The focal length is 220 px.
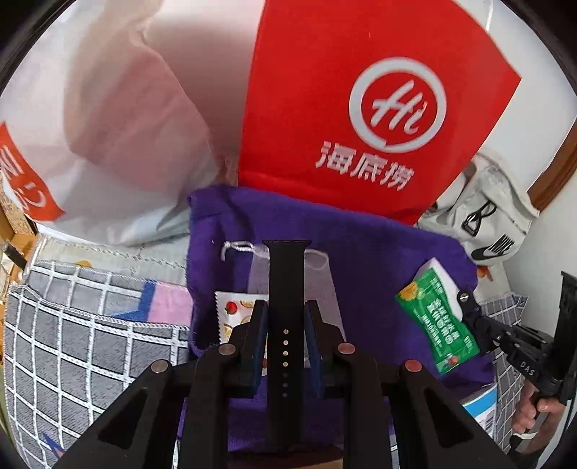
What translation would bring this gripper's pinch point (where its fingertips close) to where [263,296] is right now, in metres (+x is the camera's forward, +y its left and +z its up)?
(0.044, 0.017, -0.002)

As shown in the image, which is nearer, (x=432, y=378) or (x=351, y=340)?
(x=432, y=378)

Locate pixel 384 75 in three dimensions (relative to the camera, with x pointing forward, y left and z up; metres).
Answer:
(0.106, -0.069, 0.121)

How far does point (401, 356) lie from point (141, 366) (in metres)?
0.243

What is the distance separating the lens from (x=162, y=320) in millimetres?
158

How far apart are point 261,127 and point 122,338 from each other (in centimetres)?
20.8

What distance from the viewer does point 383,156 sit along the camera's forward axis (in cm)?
16.9

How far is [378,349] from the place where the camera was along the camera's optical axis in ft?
0.610

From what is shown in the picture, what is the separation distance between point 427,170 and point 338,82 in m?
0.124

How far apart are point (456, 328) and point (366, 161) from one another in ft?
0.675

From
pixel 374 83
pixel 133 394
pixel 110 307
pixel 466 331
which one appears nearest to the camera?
pixel 133 394

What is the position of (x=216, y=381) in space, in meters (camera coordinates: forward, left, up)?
(0.061, 0.022, -0.042)

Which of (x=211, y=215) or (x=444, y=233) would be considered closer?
(x=211, y=215)

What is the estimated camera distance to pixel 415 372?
0.061m

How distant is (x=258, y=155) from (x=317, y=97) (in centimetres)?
7.3

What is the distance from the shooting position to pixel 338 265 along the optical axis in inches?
8.72

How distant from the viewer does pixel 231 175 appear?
0.692ft

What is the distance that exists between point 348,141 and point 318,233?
0.318ft

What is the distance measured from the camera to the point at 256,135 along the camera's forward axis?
162mm

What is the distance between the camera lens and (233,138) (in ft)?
0.677

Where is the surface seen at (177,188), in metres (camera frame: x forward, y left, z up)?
(0.157, 0.085, 0.050)

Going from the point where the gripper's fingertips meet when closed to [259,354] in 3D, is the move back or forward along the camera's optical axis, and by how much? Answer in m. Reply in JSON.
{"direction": "back", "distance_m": 0.048}

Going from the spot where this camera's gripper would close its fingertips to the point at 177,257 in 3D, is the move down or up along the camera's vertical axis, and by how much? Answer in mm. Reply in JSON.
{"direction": "up", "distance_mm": 28}

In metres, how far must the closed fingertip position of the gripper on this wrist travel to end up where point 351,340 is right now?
0.094

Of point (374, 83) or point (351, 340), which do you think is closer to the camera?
point (374, 83)

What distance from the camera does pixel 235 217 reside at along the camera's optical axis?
192 mm

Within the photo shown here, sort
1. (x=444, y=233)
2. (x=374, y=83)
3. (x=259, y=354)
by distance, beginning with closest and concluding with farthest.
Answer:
(x=259, y=354) < (x=374, y=83) < (x=444, y=233)
